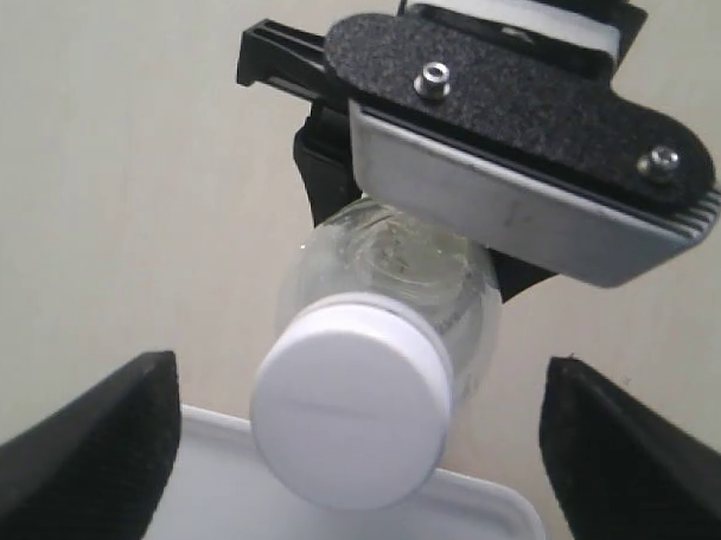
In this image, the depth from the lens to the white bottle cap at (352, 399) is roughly 11.6 cm.
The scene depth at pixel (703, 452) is 8.4 cm.
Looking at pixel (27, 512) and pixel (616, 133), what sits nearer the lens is pixel (27, 512).
